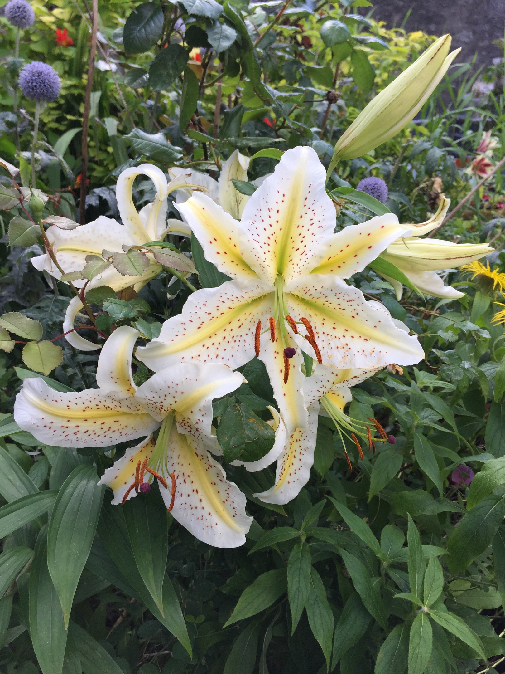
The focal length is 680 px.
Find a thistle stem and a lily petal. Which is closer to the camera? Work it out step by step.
Thistle stem: pixel (35, 142), depth ≈ 69.7 cm
Lily petal: pixel (79, 416), depth ≈ 45.0 cm
Depths: 45.0 < 69.7
Closer: lily petal
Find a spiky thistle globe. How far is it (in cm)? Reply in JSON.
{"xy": [40, 81], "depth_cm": 77.0}
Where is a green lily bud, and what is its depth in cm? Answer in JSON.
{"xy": [396, 103], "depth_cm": 48.3}
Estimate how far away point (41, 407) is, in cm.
43.2
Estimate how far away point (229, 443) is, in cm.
41.2
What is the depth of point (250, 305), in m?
0.463
